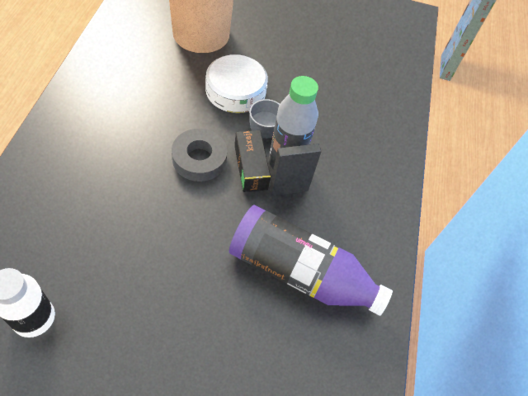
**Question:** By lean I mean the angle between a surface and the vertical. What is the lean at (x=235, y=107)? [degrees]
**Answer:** Approximately 0°.

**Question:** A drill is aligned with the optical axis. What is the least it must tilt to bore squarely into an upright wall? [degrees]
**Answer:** Approximately 58°.

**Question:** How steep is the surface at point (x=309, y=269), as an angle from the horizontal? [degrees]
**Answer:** Approximately 36°.

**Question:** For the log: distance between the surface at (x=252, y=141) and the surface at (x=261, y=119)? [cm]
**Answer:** Approximately 6.5 centimetres.

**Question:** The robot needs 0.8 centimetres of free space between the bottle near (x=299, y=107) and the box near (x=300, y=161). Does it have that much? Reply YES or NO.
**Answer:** YES.

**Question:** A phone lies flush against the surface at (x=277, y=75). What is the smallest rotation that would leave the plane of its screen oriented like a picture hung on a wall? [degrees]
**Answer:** Approximately 90°.

